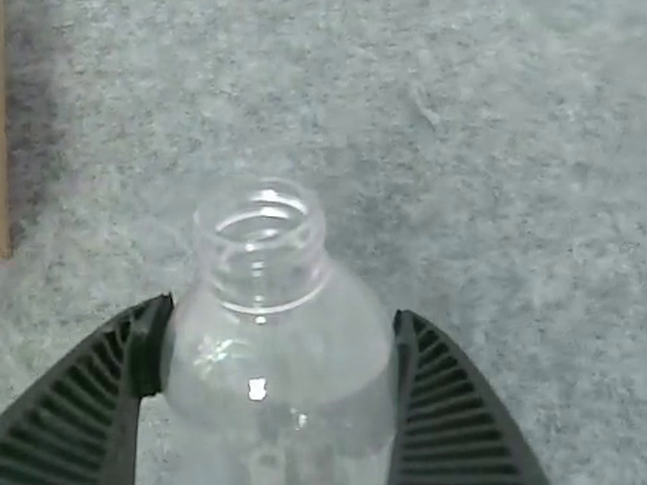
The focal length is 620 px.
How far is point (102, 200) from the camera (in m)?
0.289
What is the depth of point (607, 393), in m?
0.258
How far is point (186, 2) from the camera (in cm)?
34.2
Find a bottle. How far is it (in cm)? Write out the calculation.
Pixel: (278, 365)
Endpoints: (161, 365), (395, 365)
Size in pixels = 395 - 161 = 234 px
Physical size ≈ 4.4 cm
Distance from the camera = focal length · physical size / size in pixels = 620 · 4.4 / 234 = 11.7 cm
